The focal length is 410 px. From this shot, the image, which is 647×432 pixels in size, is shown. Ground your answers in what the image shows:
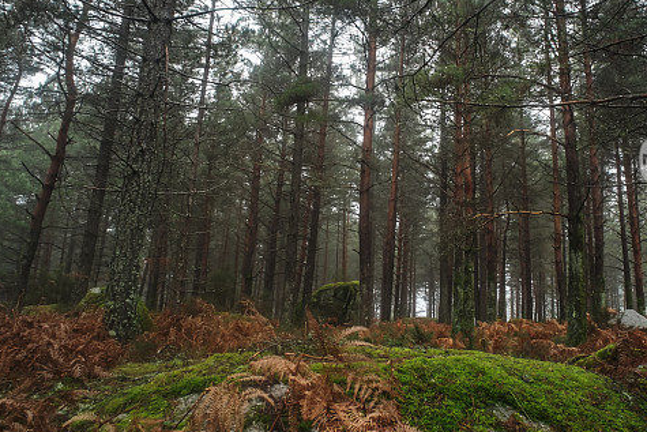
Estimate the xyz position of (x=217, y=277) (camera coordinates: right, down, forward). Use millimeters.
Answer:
(-3832, 2192, 17554)

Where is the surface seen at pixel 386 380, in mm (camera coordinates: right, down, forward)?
(371, 869, 2348)

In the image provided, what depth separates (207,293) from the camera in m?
17.3

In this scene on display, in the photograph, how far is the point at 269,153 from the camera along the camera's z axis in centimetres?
1690

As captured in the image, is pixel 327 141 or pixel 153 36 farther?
pixel 327 141

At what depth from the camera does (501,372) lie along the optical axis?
285cm

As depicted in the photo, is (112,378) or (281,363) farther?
(112,378)

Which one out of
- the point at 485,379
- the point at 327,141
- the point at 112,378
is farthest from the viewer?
the point at 327,141

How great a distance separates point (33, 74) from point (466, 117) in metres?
16.1

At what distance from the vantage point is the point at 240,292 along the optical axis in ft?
71.5

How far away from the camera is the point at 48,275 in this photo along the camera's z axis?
1681cm

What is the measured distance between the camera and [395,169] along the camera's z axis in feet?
47.0

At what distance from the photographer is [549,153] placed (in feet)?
73.2

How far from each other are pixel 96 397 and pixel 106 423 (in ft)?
2.39

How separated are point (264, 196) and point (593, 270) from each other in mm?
20032

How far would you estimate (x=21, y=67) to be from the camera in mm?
15399

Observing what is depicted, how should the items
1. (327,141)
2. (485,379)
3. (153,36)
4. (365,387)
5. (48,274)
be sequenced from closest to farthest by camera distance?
(365,387) < (485,379) < (153,36) < (48,274) < (327,141)

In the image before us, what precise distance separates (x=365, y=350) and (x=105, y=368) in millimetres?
2735

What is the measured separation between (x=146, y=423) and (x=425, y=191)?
20474mm

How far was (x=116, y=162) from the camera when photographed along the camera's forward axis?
57.1 feet

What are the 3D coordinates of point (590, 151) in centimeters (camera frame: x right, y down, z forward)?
(836, -197, 1148)

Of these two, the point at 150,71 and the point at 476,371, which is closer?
the point at 476,371

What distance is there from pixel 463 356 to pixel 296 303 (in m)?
12.8
